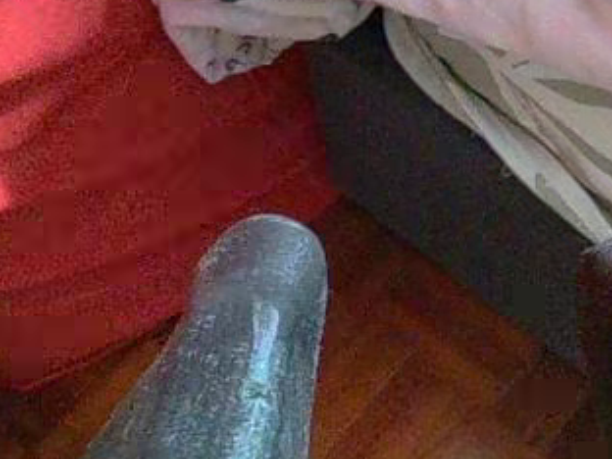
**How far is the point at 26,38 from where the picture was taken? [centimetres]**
Approx. 42.7 cm

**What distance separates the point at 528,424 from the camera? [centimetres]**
Approx. 59.1 cm

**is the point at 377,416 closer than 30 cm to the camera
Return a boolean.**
False

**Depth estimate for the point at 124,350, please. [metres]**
Approx. 0.656 m

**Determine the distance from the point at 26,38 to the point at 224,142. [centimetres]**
Approx. 16.7 cm

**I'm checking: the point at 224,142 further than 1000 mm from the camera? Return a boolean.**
False

